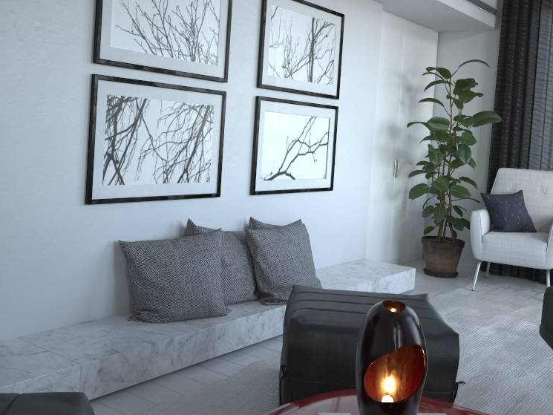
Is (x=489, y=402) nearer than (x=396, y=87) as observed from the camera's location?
Yes

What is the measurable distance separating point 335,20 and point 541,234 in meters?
2.04

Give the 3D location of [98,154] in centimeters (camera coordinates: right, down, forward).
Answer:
(-72, -22, 265)

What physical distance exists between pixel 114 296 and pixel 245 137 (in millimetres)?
1065

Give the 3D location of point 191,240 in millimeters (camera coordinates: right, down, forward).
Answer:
(-377, 146, 2925)

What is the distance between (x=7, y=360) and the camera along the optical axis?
2.25 metres

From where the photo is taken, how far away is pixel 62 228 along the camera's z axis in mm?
2576

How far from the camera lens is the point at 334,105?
4.03m

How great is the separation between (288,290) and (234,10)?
1400mm

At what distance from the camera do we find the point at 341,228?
14.0 feet

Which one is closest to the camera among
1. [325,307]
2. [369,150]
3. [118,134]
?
[325,307]

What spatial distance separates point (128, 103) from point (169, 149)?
12.4 inches

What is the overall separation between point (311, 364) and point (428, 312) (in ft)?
1.63

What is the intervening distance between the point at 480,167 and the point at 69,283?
3607mm

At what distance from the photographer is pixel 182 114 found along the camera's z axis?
118 inches

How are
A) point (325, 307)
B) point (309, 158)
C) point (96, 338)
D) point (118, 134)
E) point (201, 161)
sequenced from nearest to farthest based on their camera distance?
1. point (325, 307)
2. point (96, 338)
3. point (118, 134)
4. point (201, 161)
5. point (309, 158)

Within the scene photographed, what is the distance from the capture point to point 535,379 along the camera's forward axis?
9.29 ft

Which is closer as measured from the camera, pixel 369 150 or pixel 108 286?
pixel 108 286

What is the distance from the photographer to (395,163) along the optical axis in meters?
4.97

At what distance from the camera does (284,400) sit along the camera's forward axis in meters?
2.18

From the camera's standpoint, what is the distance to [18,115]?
236 centimetres

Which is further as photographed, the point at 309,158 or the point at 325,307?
the point at 309,158

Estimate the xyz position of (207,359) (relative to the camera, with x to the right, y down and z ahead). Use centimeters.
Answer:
(-29, 63, 277)
